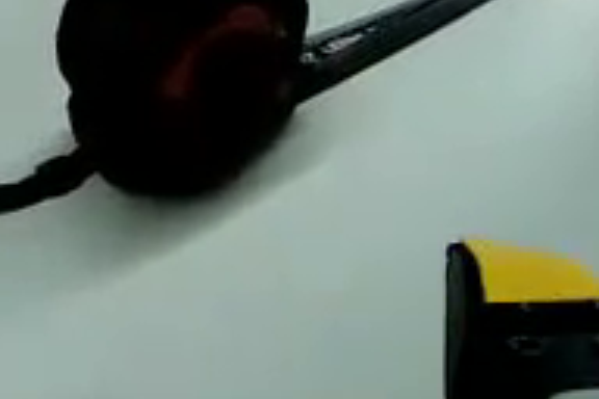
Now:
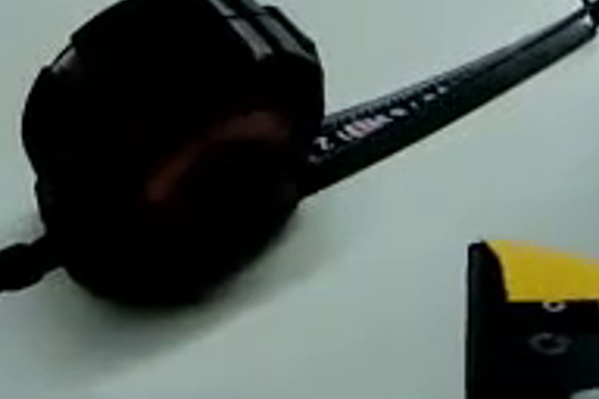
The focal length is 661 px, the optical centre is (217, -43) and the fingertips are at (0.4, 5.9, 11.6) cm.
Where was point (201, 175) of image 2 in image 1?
[208, 68]
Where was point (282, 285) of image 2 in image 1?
[285, 175]
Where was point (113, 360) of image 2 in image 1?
[145, 245]
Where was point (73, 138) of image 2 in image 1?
[98, 46]
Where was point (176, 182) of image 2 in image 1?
[187, 77]
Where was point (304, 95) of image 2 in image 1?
out of view
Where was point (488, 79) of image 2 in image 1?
[450, 1]
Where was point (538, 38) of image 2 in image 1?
out of view
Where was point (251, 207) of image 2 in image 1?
[253, 100]
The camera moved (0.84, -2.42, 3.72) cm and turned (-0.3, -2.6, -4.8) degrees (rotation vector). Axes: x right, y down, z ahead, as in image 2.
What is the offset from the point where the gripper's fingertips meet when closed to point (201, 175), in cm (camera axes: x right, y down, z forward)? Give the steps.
Match in image 1: (208, 68)
Lens distortion: too large to triangulate
Depth by eye ≈ 16.5 cm
Right of the camera ≈ -0.4 cm
Down from the camera ≈ 5.7 cm
Offset = (right, down, depth) - fingertips = (-0.4, 5.7, 16.5) - (0.4, 5.9, 11.6) = (-0.8, -0.2, 4.9) cm
Between the fingers? no
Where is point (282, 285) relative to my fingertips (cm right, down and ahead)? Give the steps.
Match in image 1: (285, 175)
Lens distortion: too large to triangulate
Depth by eye ≈ 19.2 cm
Right of the camera ≈ 2.1 cm
Down from the camera ≈ 10.5 cm
Offset = (right, down, depth) - fingertips = (2.1, 10.5, 19.2) - (0.4, 5.9, 11.6) = (1.7, 4.6, 7.6) cm
Between the fingers? no
